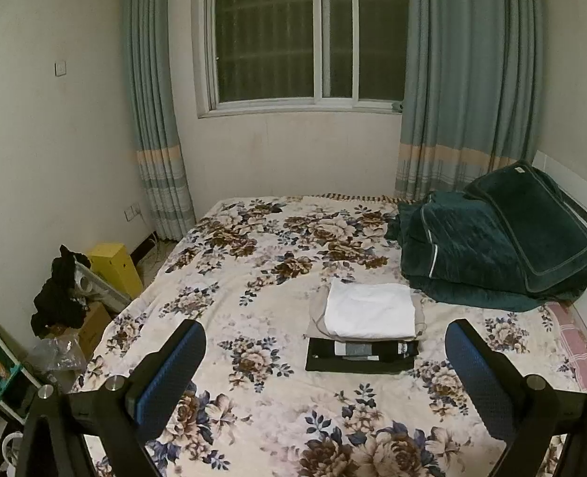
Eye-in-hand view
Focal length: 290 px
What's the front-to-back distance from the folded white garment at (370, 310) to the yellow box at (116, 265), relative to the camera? My estimate is 63.3 centimetres.
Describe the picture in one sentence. A robot gripper faces a bed with a flower-patterned cover, with folded white and dark clothes in the middle, a dark green blanket on the right, and a curtained window behind.
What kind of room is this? A bedroom
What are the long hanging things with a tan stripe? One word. Curtains
